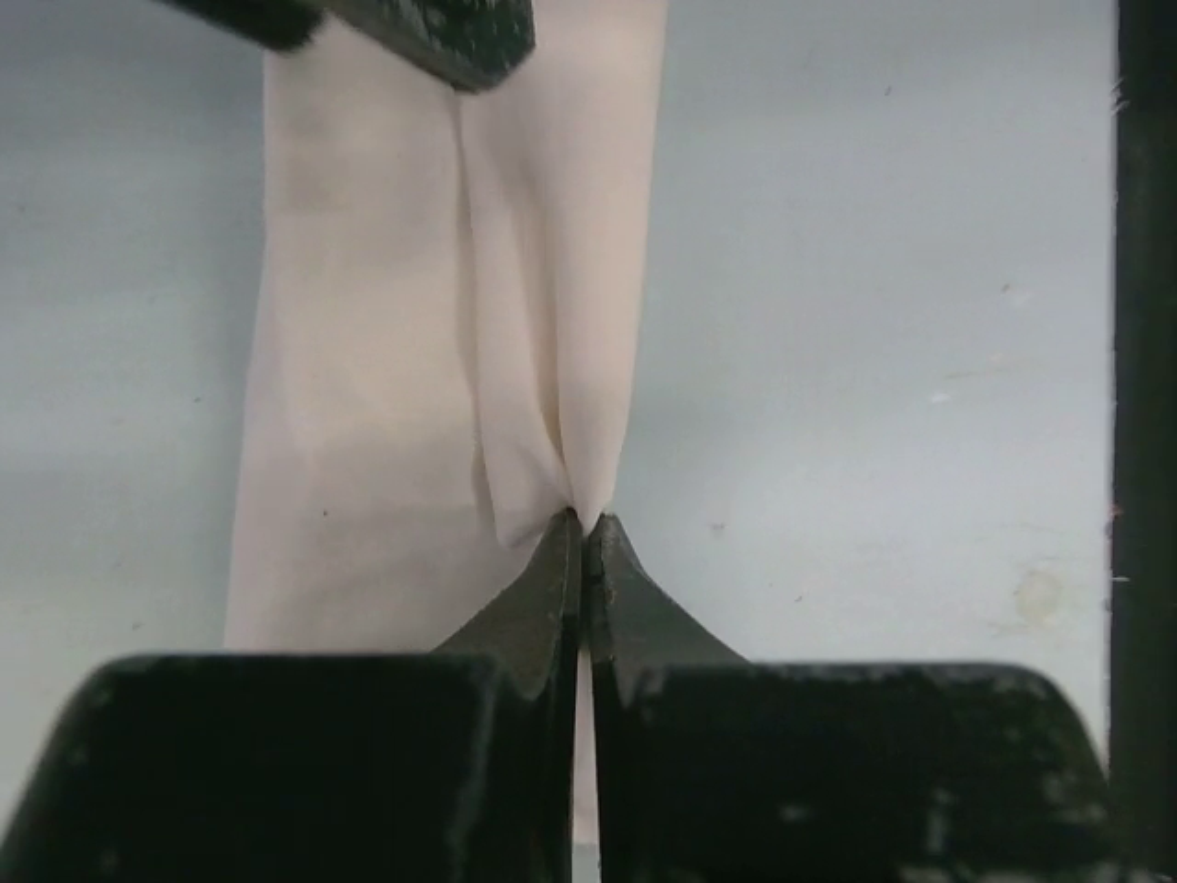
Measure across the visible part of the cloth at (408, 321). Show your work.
True size ~ 7.8 cm
Edge pixels: (260, 311), (636, 338)
Size in the image = sqrt((636 - 260)**2 + (338 - 311)**2) = 377 px
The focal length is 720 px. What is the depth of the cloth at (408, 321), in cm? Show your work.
Distance from the camera = focal length * true size / size in the image = 720 * 7.8 / 377 = 14.9 cm
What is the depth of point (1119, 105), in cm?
14.3
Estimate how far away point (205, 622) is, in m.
0.162
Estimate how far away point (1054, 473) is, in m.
0.153
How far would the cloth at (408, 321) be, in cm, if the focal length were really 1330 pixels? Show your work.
Distance from the camera = focal length * true size / size in the image = 1330 * 7.8 / 377 = 27.5 cm
